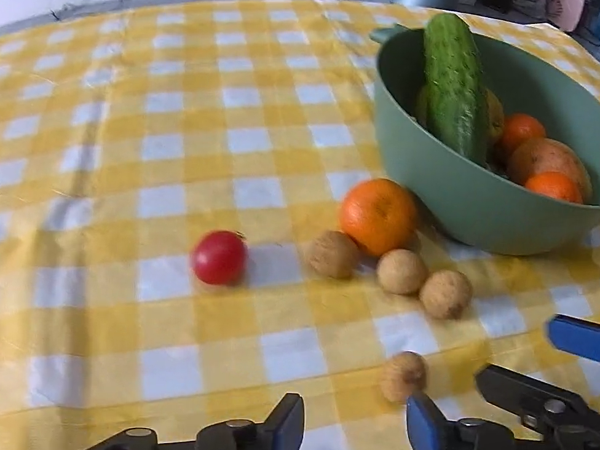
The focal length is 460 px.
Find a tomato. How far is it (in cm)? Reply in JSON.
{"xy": [221, 251], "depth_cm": 23.0}
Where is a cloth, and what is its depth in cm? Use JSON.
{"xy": [43, 176], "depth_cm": 25.8}
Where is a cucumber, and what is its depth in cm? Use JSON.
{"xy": [453, 68], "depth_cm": 25.3}
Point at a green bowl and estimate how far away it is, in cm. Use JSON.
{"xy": [477, 206], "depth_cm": 23.8}
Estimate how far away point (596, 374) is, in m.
0.261
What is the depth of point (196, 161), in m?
0.289
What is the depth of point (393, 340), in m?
0.246
